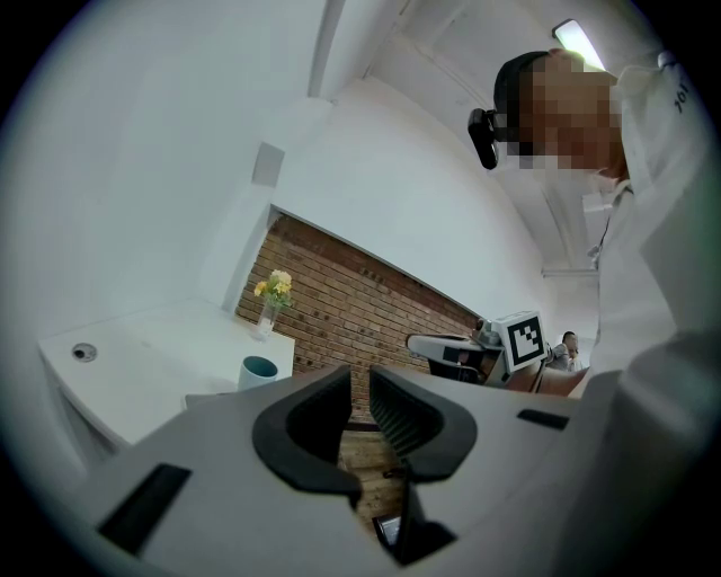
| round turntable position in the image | No round turntable in this image. |
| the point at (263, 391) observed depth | 7 cm. |
